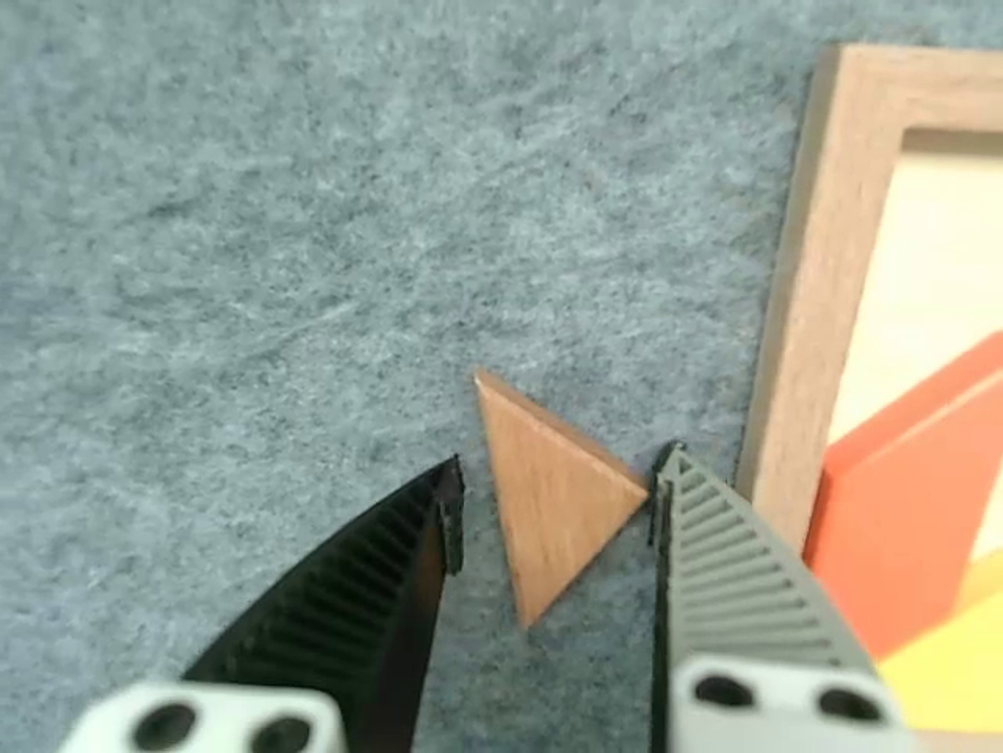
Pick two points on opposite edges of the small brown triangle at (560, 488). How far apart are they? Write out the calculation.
True size ≈ 2.3 cm
Edge pixels: (497, 499), (636, 475)
Size in the image = √((636 − 497)² + (499 − 475)²) = 141 px
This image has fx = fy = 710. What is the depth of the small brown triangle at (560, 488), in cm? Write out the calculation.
Distance = focal length × true size ÷ size in the image = 710 × 2.3 ÷ 141 = 11.6 cm
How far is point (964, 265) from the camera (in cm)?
10.6
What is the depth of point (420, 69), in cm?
10.2
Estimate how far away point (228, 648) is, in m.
0.083
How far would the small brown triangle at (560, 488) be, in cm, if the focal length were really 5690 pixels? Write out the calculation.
Distance = focal length × true size ÷ size in the image = 5690 × 2.3 ÷ 141 = 92.8 cm
